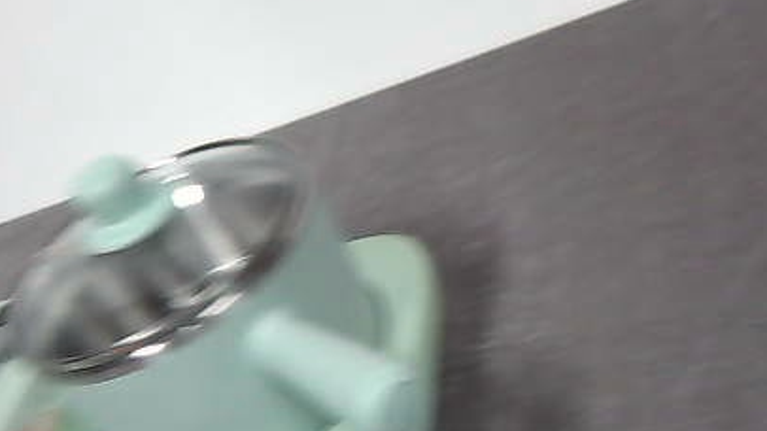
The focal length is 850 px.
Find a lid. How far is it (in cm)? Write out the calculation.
Pixel: (169, 239)
Edge pixels: (26, 357), (263, 140)
Span in pixels = √((263 − 26)² + (357 − 140)²) = 321 px
Physical span ≈ 14.9 cm
Depth = focal length × physical span ÷ span in pixels = 850 × 14.9 ÷ 321 = 39.5 cm
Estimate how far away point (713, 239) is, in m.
0.463
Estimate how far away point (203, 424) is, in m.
0.363
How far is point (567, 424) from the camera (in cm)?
41.0
